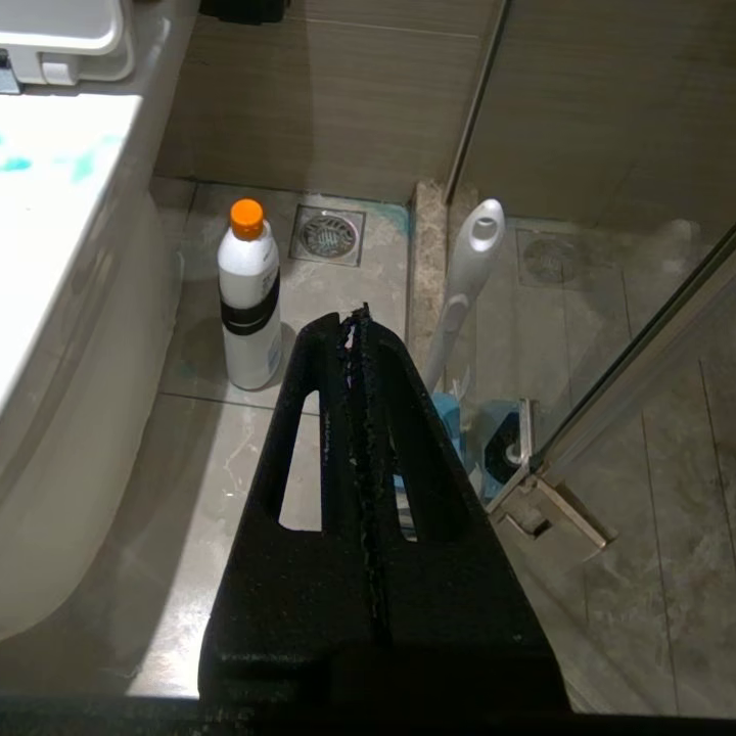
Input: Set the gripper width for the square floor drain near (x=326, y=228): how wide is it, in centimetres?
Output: 10.0 centimetres
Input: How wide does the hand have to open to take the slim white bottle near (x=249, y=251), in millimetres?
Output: 61 millimetres
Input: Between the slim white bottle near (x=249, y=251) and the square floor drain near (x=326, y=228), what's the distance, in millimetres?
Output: 368 millimetres
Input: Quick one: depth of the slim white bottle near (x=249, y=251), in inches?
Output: 25.0 inches
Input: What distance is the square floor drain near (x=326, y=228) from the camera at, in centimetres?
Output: 97.8 centimetres
